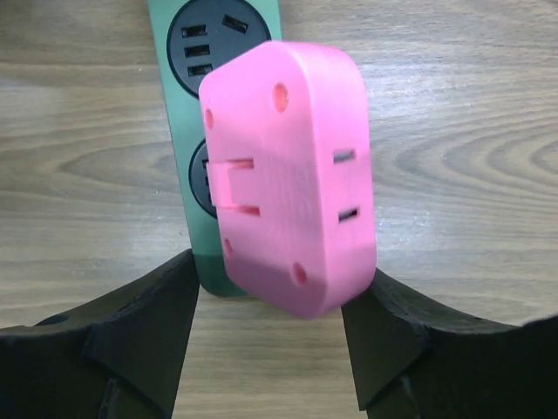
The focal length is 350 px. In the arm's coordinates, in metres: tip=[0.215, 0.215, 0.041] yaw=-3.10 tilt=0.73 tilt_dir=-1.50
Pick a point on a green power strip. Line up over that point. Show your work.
Green power strip: pixel (175, 105)
Going straight down, the gripper lands at: (268, 256)
Error right in the picture ≈ -0.031 m
Error up in the picture ≈ 0.061 m
Picture right, in the arm's axes = (cos(yaw), sin(yaw)) = (cos(-3.10), sin(-3.10)) = (-0.999, -0.042)
Picture up, in the arm's axes = (-sin(yaw), cos(yaw)) = (0.042, -0.999)
Move = error right · picture right + error up · picture up = -0.031 · (-0.999, -0.042) + 0.061 · (0.042, -0.999) = (0.034, -0.060) m
New position = tip + move = (0.215, 0.215) + (0.034, -0.060) = (0.249, 0.155) m
Distance to move = √(0.034² + (-0.060)²) = 0.069 m
Already lined up (within 0.02 m)? 0.069 ≥ 0.02, so no
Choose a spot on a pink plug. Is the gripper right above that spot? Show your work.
Pink plug: pixel (292, 167)
Going straight down, the gripper lands at: (268, 256)
Error right in the picture ≈ 0.010 m
Error up in the picture ≈ 0.040 m
Picture right, in the arm's axes = (cos(yaw), sin(yaw)) = (cos(-3.10), sin(-3.10)) = (-0.999, -0.042)
Picture up, in the arm's axes = (-sin(yaw), cos(yaw)) = (0.042, -0.999)
Move = error right · picture right + error up · picture up = 0.010 · (-0.999, -0.042) + 0.040 · (0.042, -0.999) = (-0.008, -0.040) m
New position = tip + move = (0.215, 0.215) + (-0.008, -0.040) = (0.207, 0.175) m
Distance to move = √((-0.008)² + (-0.040)²) = 0.041 m
Lined up (within 0.02 m)? 0.041 ≥ 0.02, so no
